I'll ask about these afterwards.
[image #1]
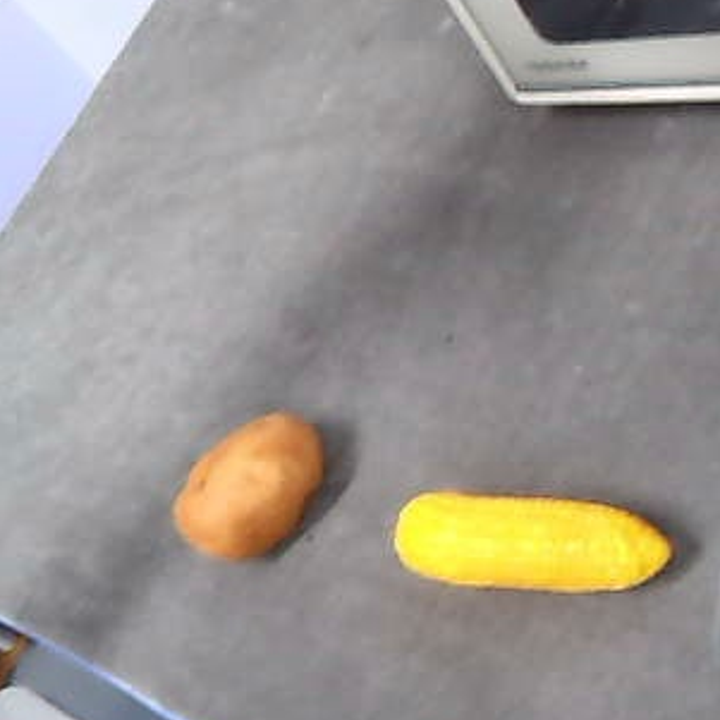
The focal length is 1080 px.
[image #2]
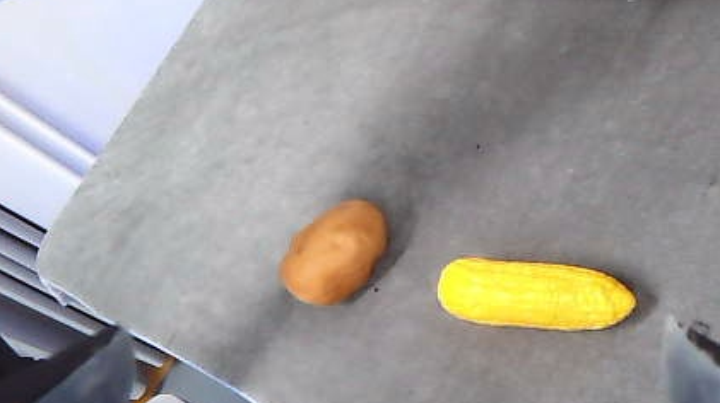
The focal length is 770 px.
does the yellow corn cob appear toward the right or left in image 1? Right
